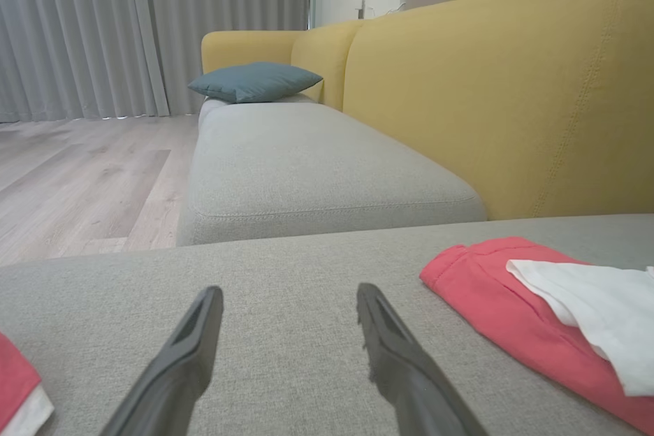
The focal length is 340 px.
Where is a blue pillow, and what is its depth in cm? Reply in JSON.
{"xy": [253, 79], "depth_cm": 151.1}
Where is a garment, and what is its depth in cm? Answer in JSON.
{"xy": [571, 333], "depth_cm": 20.5}
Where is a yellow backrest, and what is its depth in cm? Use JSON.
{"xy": [539, 104], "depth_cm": 54.0}
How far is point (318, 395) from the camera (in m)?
0.20
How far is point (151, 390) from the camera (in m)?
0.07
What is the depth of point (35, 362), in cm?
23.3
